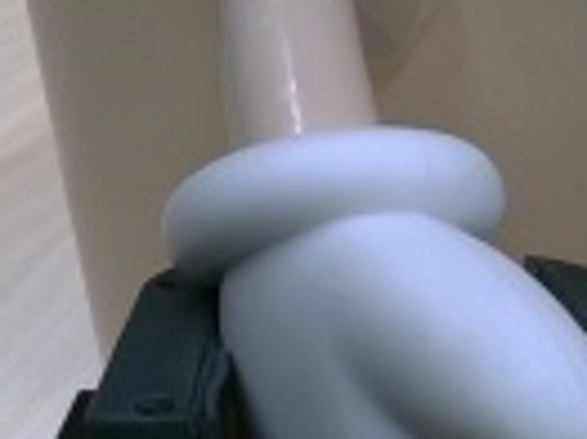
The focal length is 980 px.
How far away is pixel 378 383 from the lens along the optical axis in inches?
3.15

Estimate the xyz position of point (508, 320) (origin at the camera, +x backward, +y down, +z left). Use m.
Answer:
(-0.078, 0.008, -0.017)

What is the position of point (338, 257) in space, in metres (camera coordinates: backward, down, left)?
(-0.084, 0.003, -0.004)

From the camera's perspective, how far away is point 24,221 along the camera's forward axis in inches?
15.20

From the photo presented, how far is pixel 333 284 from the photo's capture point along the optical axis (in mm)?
84

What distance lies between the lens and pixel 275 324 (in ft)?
0.282

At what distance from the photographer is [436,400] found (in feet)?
0.252

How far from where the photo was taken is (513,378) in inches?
2.95

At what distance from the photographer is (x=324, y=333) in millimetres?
83

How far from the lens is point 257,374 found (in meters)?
0.087

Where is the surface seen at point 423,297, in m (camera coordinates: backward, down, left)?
(-0.080, 0.007, -0.011)

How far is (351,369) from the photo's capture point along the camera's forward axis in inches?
3.20
